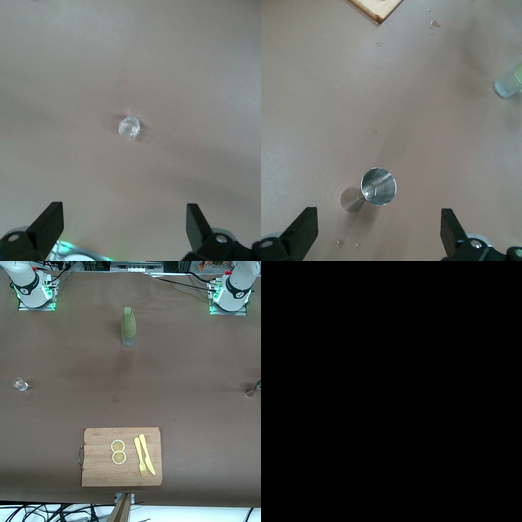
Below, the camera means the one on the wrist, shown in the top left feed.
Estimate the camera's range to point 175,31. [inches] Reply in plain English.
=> The depth of point 175,31 is 18.6 in.
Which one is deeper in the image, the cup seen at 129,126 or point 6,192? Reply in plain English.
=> As for point 6,192 and the cup seen at 129,126, the farther away is point 6,192.
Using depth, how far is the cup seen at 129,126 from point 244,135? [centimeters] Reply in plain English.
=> The 3D distance between the cup seen at 129,126 and point 244,135 comes to 29.0 cm.
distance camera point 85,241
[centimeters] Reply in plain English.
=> Measured from the camera, point 85,241 is 64.8 cm away.
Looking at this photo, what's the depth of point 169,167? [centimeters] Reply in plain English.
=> Point 169,167 is at a depth of 55.5 cm.
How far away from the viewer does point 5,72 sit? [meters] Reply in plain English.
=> From the lens, point 5,72 is about 0.542 m away.
